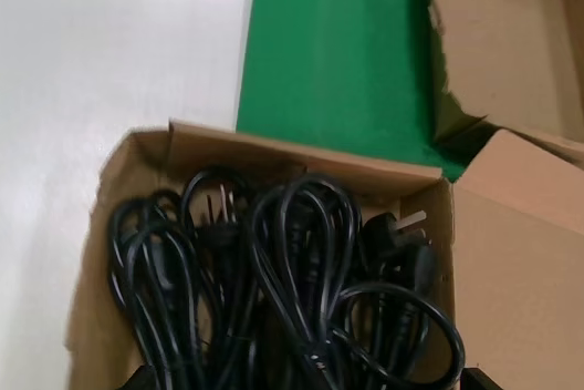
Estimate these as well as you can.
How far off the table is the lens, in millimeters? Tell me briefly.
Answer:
The lens's height over the table is 282 millimeters.
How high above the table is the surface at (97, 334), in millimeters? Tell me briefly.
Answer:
Relative to the table, the height of the surface at (97, 334) is 27 millimeters.
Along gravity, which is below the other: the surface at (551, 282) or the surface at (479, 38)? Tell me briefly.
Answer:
The one that's lower is the surface at (479, 38).
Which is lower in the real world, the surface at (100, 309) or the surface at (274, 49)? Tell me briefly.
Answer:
The one that's lower is the surface at (274, 49).
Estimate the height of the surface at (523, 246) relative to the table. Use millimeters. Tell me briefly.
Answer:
The surface at (523, 246) is 32 millimeters above the table.
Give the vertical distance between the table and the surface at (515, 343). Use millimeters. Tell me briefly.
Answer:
Measured up from the table, the surface at (515, 343) is at 33 millimeters.
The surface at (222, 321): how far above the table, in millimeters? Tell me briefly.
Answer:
Measured up from the table, the surface at (222, 321) is at 15 millimeters.
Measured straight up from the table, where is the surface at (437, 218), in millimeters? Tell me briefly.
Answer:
Relative to the table, the height of the surface at (437, 218) is 45 millimeters.
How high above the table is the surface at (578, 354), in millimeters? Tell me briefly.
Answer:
Relative to the table, the height of the surface at (578, 354) is 18 millimeters.
